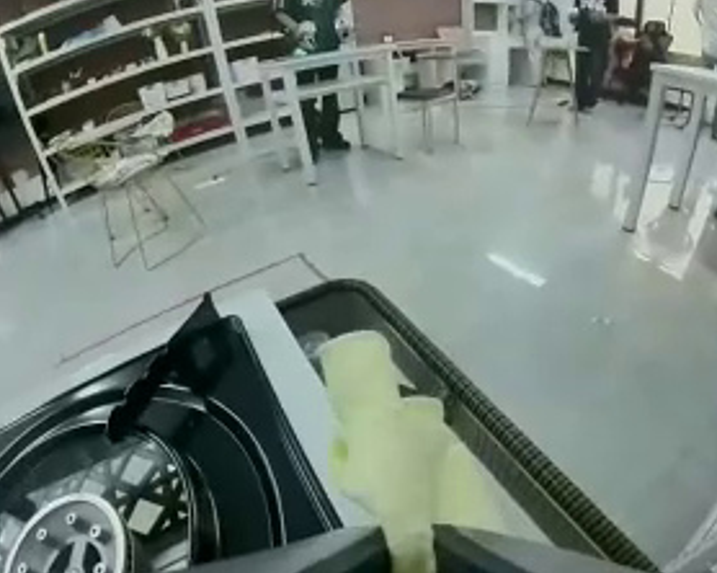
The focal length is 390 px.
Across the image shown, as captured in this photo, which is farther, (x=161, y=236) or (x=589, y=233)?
(x=161, y=236)

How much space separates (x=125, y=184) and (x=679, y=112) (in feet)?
17.029

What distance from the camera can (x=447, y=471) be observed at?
0.103 meters

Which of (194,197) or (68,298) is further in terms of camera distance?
(194,197)

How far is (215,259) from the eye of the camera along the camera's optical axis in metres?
1.977

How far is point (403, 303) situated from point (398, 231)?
0.583 m

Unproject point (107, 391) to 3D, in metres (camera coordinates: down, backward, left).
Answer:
(0.052, -0.192, 0.138)

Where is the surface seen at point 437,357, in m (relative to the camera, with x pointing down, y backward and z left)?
(0.052, -0.280, -0.058)

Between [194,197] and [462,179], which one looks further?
[194,197]

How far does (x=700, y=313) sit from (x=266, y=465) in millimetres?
1571

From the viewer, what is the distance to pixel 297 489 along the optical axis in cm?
13.0

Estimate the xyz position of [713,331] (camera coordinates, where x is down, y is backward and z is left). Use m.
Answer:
(0.122, -0.997, -1.209)

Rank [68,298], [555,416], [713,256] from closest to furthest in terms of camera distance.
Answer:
[555,416]
[713,256]
[68,298]

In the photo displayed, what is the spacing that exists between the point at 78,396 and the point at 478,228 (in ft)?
5.901

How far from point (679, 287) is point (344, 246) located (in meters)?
1.468

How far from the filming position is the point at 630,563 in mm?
133

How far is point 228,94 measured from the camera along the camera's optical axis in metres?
3.934

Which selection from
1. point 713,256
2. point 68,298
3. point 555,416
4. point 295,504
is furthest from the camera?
point 68,298

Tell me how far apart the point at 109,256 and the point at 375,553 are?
9.013ft

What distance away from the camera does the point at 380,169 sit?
2673mm

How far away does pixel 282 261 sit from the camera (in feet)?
5.984

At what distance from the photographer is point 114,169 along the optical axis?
6.794ft

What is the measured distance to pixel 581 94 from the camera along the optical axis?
3424mm
